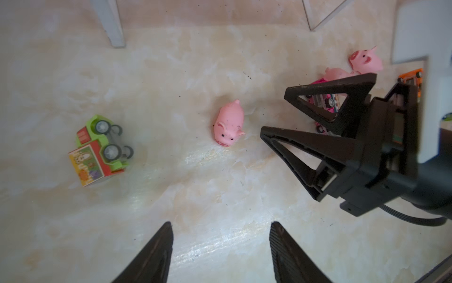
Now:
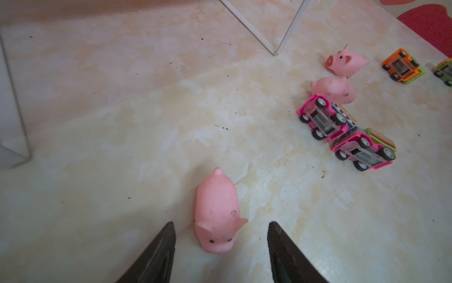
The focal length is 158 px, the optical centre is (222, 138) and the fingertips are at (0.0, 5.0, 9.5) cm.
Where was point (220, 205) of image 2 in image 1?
[233, 119]
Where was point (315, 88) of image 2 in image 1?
[327, 74]
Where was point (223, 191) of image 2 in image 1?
[237, 113]
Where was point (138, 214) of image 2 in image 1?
[182, 107]
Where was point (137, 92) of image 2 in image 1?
[196, 23]
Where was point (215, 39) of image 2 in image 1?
out of view
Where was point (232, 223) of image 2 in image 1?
[236, 131]
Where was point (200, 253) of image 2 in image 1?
[212, 142]
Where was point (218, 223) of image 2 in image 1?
[229, 127]
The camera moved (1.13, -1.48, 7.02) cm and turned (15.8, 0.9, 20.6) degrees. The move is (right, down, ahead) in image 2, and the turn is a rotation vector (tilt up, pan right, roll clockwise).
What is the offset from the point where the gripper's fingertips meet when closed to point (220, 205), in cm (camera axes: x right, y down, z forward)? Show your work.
In image 1: (233, 119)
Lens distortion: small, but non-square pixels can throw off triangulation
Estimated depth ≈ 10.1 cm
Right of the camera ≈ -0.2 cm
Down from the camera ≈ 4.0 cm
From the fingertips = (right, down, depth) - fingertips = (-0.2, 4.0, 10.1) - (0.0, 5.0, 9.5) = (-0.2, -1.0, 0.6) cm
Between the fingers? maybe
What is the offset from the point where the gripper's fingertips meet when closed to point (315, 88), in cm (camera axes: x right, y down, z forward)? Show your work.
In image 1: (327, 74)
Lens distortion: small, but non-square pixels can throw off triangulation
Estimated depth ≈ 19.2 cm
Right of the camera ≈ 11.3 cm
Down from the camera ≈ -5.7 cm
From the fingertips = (right, down, depth) - fingertips = (11.3, -5.7, 19.2) - (0.0, 5.0, 9.5) = (11.3, -10.7, 9.7) cm
Between the fingers? no
